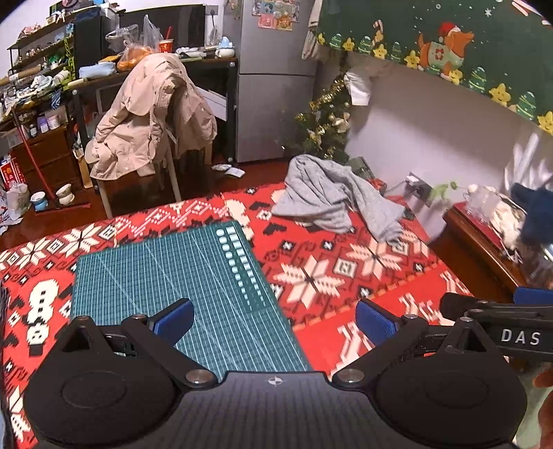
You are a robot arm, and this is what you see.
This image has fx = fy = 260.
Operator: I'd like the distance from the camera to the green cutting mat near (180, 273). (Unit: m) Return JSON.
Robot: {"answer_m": 0.358}
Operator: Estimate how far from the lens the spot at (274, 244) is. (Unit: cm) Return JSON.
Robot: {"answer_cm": 42.0}
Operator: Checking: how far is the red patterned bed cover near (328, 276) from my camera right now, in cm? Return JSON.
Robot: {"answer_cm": 37.4}
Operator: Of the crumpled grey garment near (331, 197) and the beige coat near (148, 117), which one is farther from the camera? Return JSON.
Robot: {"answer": "beige coat"}
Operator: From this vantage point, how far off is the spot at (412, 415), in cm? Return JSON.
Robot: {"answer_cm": 4.1}
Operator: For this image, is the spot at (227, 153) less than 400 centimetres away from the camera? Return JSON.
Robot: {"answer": true}
